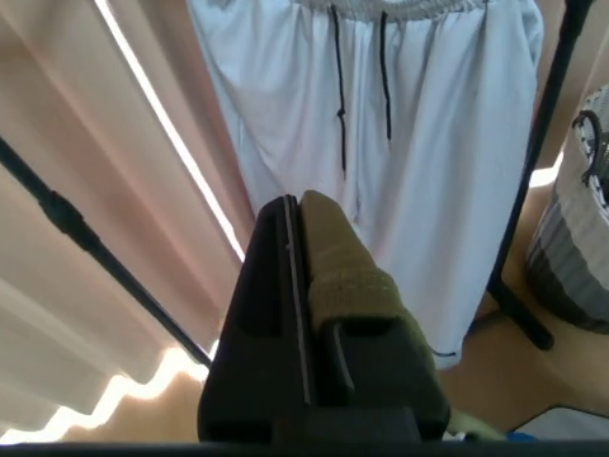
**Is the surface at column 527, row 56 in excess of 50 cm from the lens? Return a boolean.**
False

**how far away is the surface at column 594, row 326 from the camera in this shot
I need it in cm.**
100.2 cm

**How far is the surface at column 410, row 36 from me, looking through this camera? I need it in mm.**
384 mm

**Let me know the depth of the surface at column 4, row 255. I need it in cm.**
63.3 cm

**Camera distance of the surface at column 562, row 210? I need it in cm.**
86.4 cm

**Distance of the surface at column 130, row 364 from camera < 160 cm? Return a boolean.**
True

